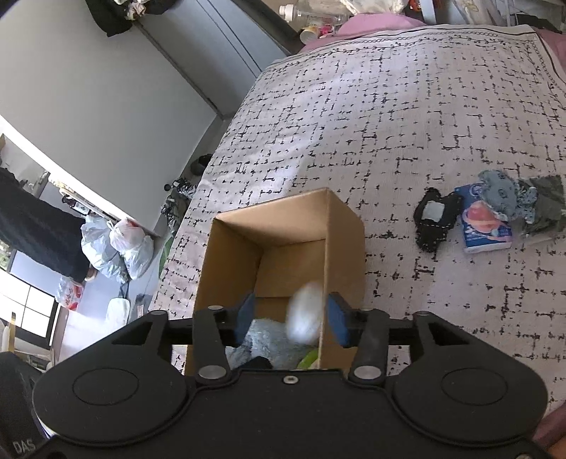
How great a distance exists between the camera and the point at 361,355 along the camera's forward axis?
0.06m

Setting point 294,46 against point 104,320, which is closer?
point 294,46

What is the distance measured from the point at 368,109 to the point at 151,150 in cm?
131.4

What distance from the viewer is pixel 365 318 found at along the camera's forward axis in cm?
9.1

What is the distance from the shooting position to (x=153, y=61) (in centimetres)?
117.6

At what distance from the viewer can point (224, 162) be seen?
1.702 feet

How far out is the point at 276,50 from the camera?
1.11 m

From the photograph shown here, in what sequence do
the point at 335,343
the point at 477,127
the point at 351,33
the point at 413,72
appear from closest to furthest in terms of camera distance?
1. the point at 335,343
2. the point at 477,127
3. the point at 413,72
4. the point at 351,33

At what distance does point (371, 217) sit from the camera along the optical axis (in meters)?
0.30

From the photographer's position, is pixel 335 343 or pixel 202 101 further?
pixel 202 101

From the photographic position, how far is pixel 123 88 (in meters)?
1.06

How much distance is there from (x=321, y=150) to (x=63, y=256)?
1.75m

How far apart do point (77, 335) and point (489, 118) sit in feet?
8.21

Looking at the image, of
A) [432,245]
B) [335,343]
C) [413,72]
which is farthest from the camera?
[413,72]

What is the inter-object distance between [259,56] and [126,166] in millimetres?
915

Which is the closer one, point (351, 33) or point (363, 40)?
point (363, 40)

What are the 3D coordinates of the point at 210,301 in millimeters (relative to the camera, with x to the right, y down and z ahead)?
(-89, 77, 280)

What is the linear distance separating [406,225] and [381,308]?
9.5cm

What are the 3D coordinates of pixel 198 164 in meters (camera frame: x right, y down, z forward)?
(-0.520, -0.387, 1.393)

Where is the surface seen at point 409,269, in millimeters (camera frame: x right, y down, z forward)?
(122, 37, 250)

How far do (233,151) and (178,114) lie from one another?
3.933 feet

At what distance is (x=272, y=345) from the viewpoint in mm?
227

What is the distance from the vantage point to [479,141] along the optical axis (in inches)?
10.25
